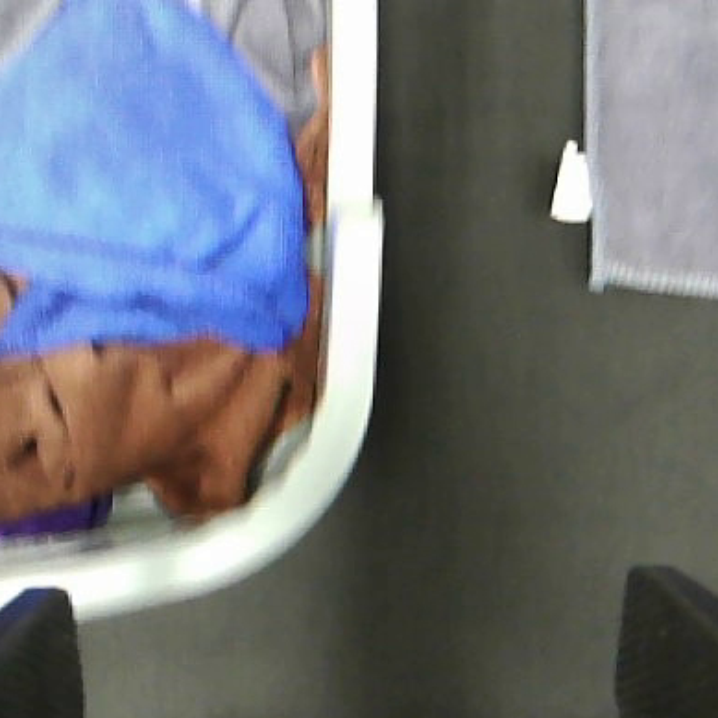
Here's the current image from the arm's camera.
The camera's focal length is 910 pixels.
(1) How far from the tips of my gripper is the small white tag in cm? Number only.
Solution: 30.8
